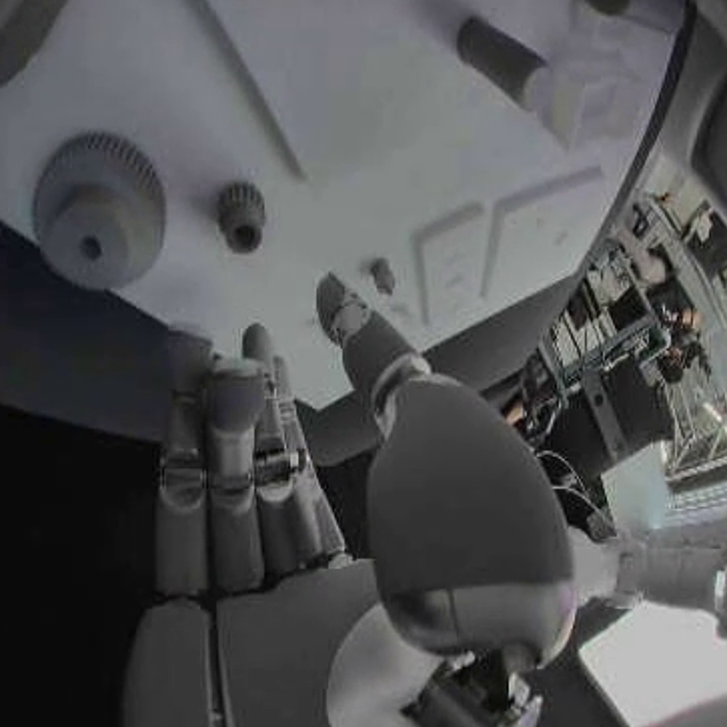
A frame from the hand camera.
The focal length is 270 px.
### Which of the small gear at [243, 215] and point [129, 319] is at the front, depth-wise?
the small gear at [243, 215]

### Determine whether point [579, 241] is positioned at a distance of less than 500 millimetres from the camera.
yes

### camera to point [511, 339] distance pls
roughly 436 millimetres

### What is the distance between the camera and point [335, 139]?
roughly 97 millimetres

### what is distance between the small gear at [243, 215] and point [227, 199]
roughly 12 millimetres

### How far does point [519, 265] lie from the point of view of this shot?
roughly 238 millimetres

